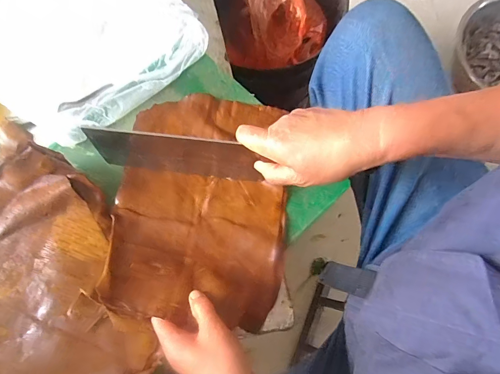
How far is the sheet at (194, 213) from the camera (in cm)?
41.9
